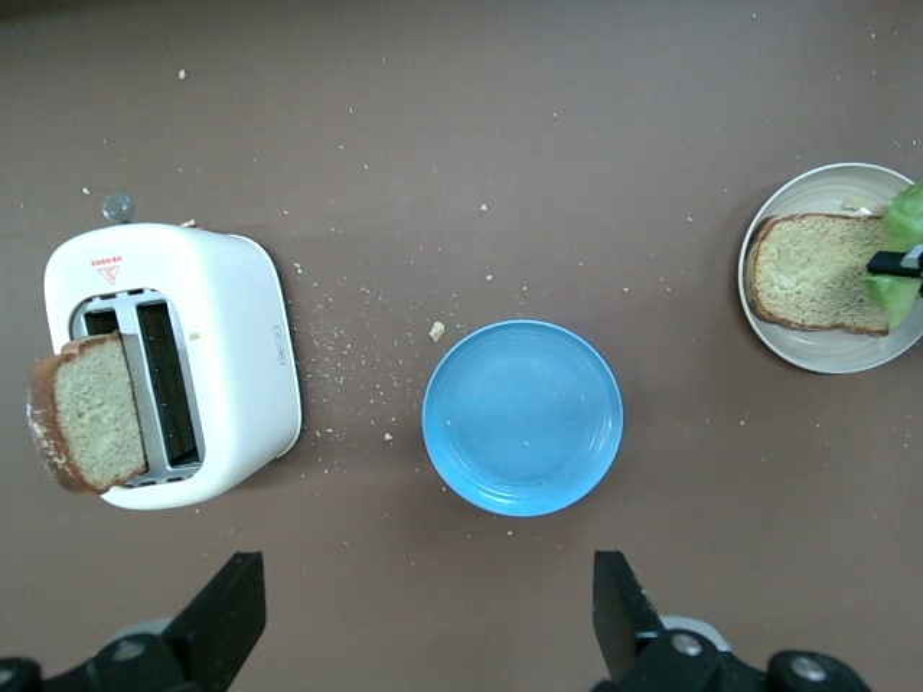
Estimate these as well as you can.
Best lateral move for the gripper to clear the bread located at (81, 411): right.
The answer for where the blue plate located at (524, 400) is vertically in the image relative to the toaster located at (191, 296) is down.
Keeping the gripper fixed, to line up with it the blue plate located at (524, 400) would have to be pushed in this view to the left.
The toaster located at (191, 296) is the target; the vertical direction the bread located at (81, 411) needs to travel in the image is up.
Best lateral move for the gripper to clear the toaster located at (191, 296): right.
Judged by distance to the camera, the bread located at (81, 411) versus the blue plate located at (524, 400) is closer.
